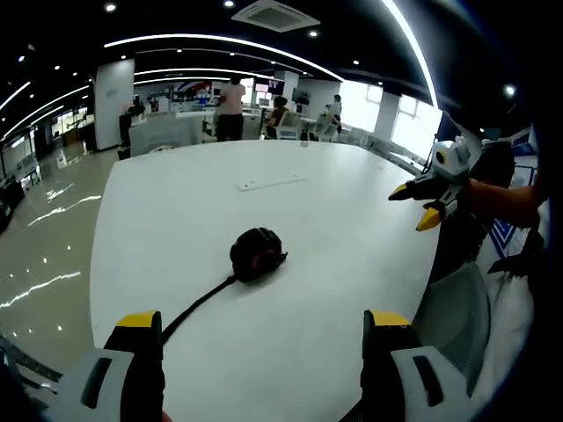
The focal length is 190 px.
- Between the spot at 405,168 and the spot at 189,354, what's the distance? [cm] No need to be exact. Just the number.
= 392
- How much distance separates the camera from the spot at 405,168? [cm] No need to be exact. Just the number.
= 276
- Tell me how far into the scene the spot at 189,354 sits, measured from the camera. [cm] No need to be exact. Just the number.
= 19
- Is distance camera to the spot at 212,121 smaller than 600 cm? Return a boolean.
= true
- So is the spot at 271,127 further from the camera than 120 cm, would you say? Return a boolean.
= true
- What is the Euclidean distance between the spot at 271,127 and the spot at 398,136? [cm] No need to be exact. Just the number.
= 434
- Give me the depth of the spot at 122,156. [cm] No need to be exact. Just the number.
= 243
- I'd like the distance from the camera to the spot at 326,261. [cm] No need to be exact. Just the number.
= 38
